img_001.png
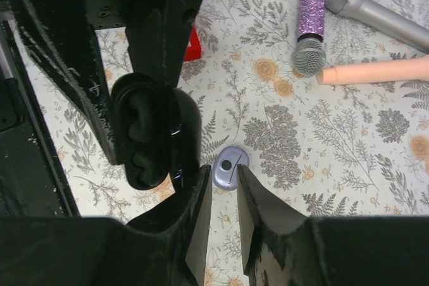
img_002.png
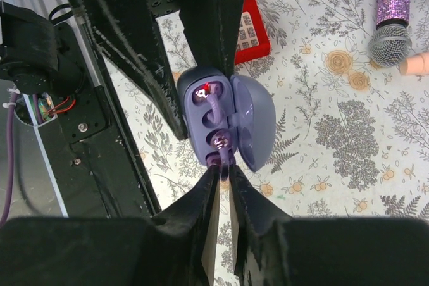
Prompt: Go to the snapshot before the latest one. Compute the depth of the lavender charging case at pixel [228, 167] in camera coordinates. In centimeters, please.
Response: 37.7 centimetres

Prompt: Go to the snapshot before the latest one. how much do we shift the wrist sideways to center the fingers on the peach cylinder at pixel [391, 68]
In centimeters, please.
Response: right: 26.6 centimetres

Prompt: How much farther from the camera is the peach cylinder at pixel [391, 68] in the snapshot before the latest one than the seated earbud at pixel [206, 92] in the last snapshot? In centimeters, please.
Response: 29.6 centimetres

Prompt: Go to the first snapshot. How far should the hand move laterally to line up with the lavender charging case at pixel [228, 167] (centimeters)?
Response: right: 0.4 centimetres

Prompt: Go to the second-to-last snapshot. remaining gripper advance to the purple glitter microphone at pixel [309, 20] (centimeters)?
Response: 33.1 centimetres

